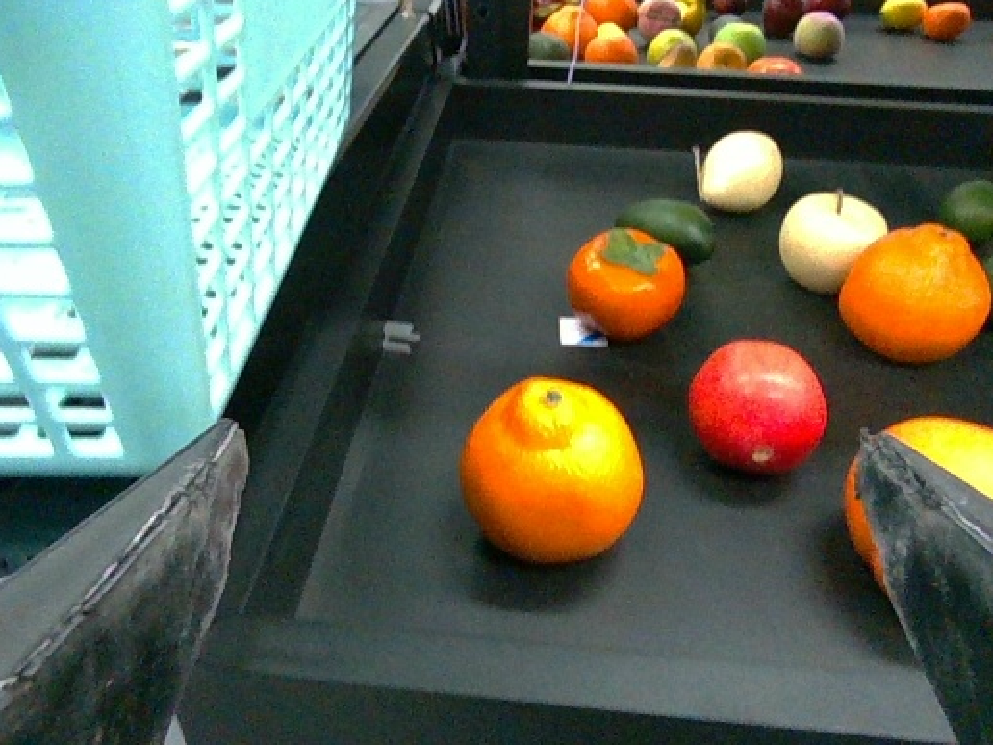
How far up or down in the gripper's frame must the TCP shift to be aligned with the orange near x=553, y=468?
Down by 20.6 centimeters.
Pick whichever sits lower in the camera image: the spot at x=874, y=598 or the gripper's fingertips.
The spot at x=874, y=598.
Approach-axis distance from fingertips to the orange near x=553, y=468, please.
Around 21.9 centimeters.
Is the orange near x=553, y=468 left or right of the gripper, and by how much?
Right by 2.8 centimeters.
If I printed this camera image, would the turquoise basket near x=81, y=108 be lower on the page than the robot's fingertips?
No.
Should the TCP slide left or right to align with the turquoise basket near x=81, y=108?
Left.
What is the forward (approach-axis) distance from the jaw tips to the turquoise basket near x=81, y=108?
Around 9.3 centimeters.
